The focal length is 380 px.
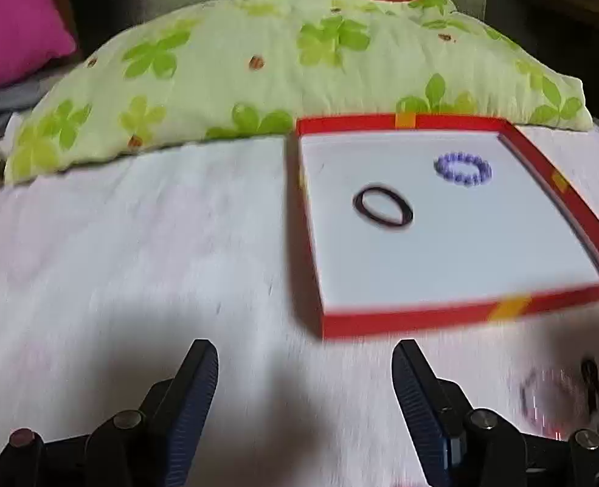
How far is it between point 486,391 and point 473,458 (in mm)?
159

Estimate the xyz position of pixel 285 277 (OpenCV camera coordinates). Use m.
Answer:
(-0.010, 0.025, 0.275)

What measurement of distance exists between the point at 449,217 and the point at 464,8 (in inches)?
34.14

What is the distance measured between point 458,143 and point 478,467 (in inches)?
15.84

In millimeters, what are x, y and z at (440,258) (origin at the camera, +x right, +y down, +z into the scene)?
(108, 11, 271)

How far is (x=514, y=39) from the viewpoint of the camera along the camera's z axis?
865 mm

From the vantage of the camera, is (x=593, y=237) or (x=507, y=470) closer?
(x=507, y=470)

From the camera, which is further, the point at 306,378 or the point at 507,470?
the point at 306,378

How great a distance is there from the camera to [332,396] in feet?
0.675

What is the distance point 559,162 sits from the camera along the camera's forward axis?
1.288 feet

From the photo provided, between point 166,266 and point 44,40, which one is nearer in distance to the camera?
point 166,266

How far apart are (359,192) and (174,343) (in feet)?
0.663

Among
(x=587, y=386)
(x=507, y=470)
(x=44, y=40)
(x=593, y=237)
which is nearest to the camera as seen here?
(x=507, y=470)

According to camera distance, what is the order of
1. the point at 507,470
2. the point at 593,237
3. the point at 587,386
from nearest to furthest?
the point at 507,470 → the point at 587,386 → the point at 593,237

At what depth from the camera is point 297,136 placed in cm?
42.4

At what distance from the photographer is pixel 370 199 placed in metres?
0.325

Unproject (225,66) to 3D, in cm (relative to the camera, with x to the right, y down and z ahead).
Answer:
(-8.7, -21.0, 40.3)

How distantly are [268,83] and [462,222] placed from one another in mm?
265

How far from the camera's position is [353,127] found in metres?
0.409

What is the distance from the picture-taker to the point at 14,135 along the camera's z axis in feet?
1.357

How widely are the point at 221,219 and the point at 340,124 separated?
18.1 centimetres

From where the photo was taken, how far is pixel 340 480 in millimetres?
169

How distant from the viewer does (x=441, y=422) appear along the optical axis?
0.073 m
